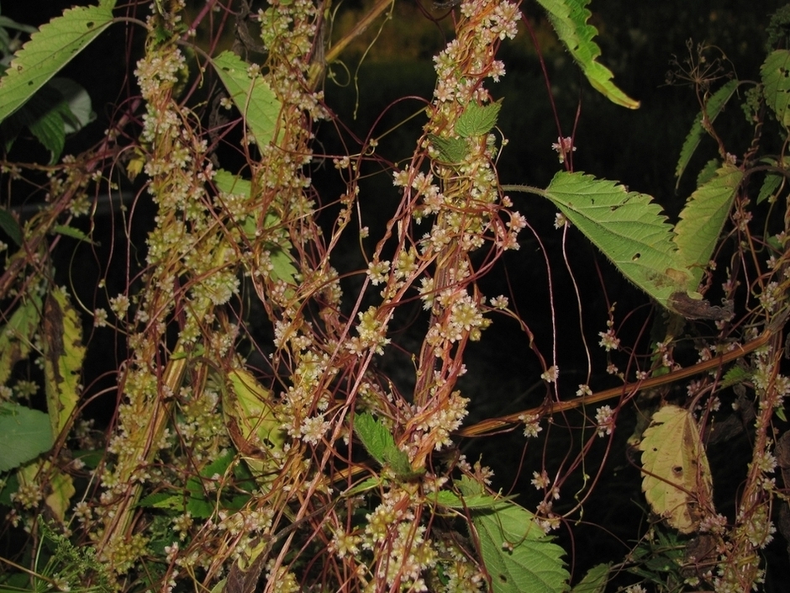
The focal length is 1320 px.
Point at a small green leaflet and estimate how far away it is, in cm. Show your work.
Position in the image: (698, 127)
Endpoints: (675, 187), (731, 80)
Apparent size = √((731 − 675)² + (187 − 80)²) = 121 px
True size ≈ 6.0 cm
Distance from the camera = focal length × true size ÷ apparent size = 1320 × 6.0 ÷ 121 = 65.5 cm
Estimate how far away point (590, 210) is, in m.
0.51
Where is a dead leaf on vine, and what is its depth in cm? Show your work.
Position in the image: (676, 469)
Endpoints: (666, 405), (686, 532)
Apparent size = √((686 − 666)² + (532 − 405)²) = 129 px
True size ≈ 5.7 cm
Distance from the camera = focal length × true size ÷ apparent size = 1320 × 5.7 ÷ 129 = 58.3 cm
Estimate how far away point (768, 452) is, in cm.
60.1
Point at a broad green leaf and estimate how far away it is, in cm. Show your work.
Position in the image: (61, 357)
Endpoints: (60, 433), (61, 288)
Apparent size = √((61 − 60)² + (433 − 288)²) = 145 px
True size ≈ 7.3 cm
Distance from the camera = focal length × true size ÷ apparent size = 1320 × 7.3 ÷ 145 = 66.5 cm
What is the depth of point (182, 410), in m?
0.61
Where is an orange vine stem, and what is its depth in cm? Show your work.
Position in the image: (621, 389)
Endpoints: (457, 434), (782, 323)
Apparent size = √((782 − 457)² + (434 − 323)²) = 343 px
True size ≈ 14.7 cm
Distance from the camera = focal length × true size ÷ apparent size = 1320 × 14.7 ÷ 343 = 56.6 cm
